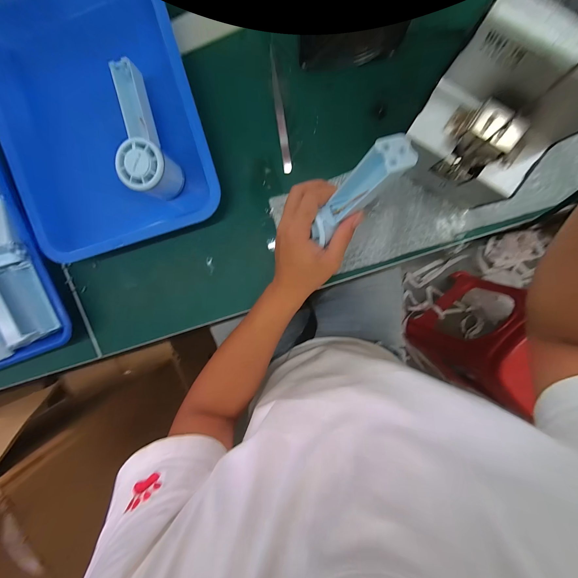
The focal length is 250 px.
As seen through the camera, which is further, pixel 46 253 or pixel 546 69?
pixel 46 253

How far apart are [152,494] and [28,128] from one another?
18.97 inches

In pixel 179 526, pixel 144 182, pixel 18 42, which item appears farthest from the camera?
pixel 18 42

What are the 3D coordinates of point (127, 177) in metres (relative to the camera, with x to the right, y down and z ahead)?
(-0.187, -0.129, 0.289)

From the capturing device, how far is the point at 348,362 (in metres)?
0.356

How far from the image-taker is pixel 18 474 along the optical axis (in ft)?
1.081

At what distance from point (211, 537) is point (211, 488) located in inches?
1.42

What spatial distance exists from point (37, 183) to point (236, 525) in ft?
1.552

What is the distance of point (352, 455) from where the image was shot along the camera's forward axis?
21.5cm

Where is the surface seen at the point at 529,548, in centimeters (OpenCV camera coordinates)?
(13.6, 14.7, 14.2)

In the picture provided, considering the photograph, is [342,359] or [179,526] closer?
[179,526]

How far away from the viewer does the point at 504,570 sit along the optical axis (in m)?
0.136

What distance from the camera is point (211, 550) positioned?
167 mm

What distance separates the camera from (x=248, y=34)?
0.316m

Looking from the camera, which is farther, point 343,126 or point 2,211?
point 2,211

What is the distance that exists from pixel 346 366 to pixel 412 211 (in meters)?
0.226

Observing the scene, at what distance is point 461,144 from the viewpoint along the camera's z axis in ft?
0.804

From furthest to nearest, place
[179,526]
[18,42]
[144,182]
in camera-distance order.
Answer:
[18,42]
[144,182]
[179,526]

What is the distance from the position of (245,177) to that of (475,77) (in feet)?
0.862

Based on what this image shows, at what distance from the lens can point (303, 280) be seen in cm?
28.8

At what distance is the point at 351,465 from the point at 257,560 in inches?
3.56

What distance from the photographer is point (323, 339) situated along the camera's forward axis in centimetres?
44.6

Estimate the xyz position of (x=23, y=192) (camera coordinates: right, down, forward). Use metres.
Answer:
(-0.354, -0.129, 0.334)
